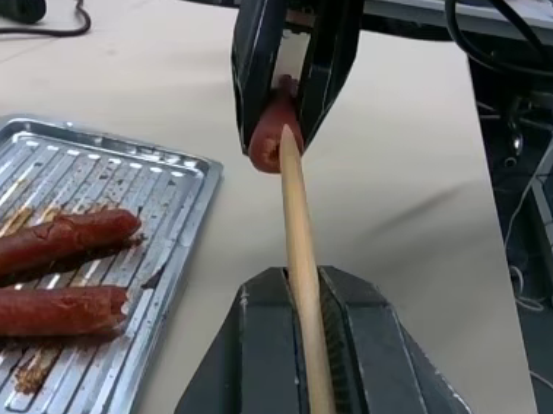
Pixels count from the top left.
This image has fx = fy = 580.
In camera coordinates, pixel (105, 247) has a depth of 262 millimetres.
Between pixel (18, 145) and pixel (458, 142), the one that lies farther from the camera is pixel (458, 142).
In the real scene, pixel (426, 368) and pixel (29, 308) are separated by 175 millimetres, point to point.
Pixel (29, 308) sits 206 millimetres from the camera.
The distance from the camera to pixel (205, 254) exceeds that to pixel (420, 391) by 212 millimetres.
